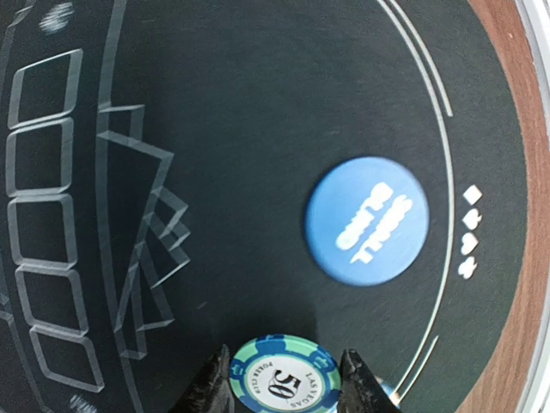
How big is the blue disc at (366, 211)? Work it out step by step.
Physical size ≈ 4.8 cm
Endpoints: (366, 157), (366, 285)
Apparent size = 285 - 157 = 128 px
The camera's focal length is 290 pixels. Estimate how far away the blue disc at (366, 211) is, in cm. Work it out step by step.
Distance = focal length · physical size / apparent size = 290 · 4.8 / 128 = 10.9 cm
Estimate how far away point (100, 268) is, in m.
0.11
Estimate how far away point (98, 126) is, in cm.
10.3
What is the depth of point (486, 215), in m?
0.11
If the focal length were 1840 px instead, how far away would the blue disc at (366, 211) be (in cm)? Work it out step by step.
Distance = focal length · physical size / apparent size = 1840 · 4.8 / 128 = 69.0 cm
